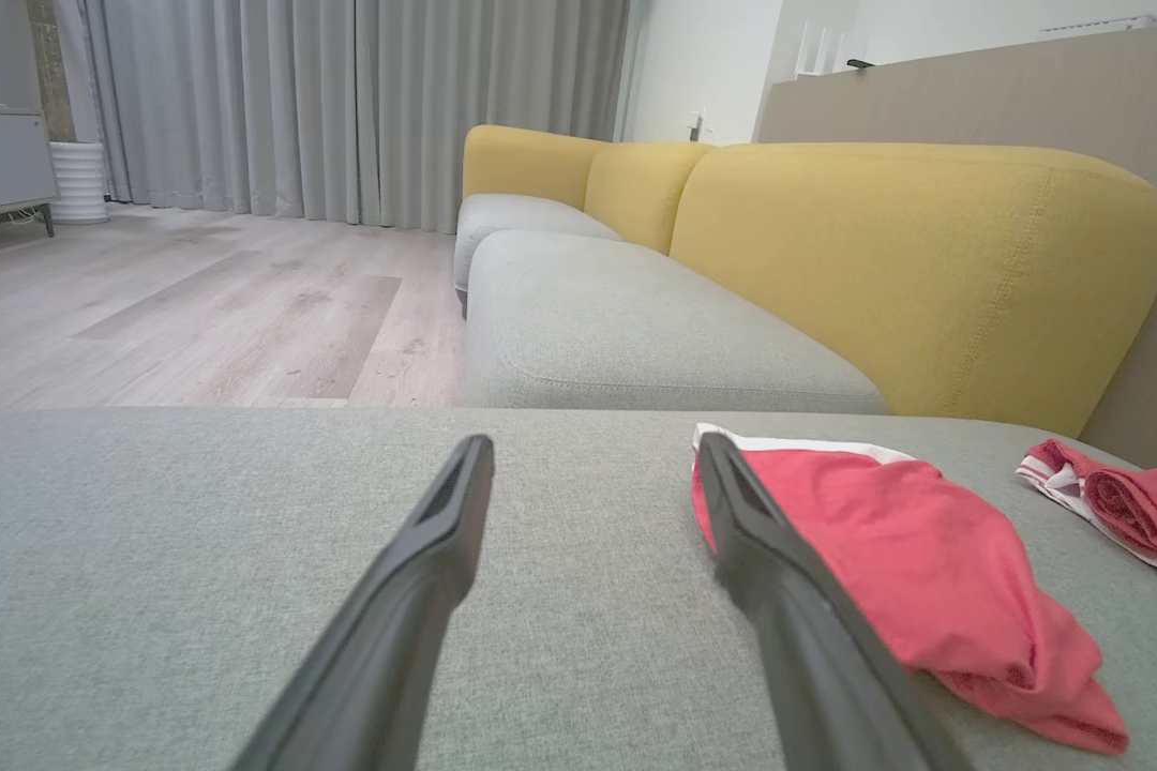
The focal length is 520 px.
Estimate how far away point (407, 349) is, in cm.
148.6
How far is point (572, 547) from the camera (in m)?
0.265
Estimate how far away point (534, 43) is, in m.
3.078
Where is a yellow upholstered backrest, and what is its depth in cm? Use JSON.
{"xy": [961, 260], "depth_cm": 68.5}
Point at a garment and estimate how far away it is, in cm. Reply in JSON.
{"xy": [918, 544], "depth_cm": 24.8}
